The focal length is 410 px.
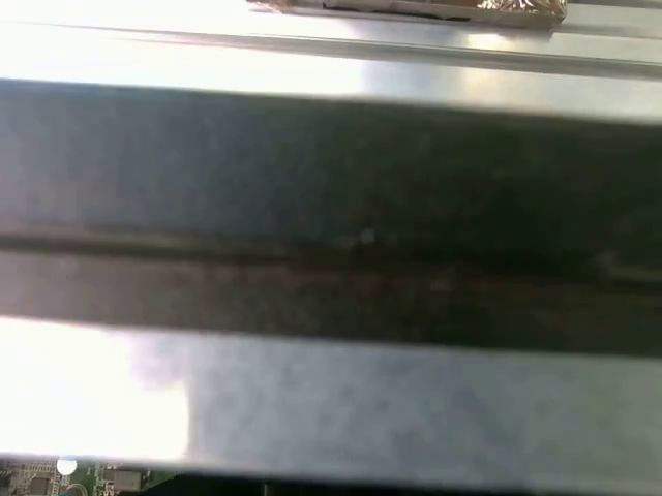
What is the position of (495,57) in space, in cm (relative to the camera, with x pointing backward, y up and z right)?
(-20.8, 10.0, 8.5)

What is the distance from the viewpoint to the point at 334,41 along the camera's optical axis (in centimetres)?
20.6

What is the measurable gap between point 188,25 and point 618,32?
0.723ft

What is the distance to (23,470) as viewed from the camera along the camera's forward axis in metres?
0.160

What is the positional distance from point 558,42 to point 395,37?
0.273ft

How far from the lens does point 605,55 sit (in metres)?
0.207

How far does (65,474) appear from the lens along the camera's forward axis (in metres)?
0.159

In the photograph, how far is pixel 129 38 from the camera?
206 mm

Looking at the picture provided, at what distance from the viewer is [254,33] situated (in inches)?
8.10

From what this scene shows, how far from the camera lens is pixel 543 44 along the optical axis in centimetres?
20.7

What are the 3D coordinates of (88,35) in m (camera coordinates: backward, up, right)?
(-0.205, 0.110, -0.121)

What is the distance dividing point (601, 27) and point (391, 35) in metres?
0.110

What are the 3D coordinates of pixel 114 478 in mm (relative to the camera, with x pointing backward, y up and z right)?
(-159, -89, -84)

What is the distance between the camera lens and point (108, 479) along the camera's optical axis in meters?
0.160

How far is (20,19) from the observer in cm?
20.5
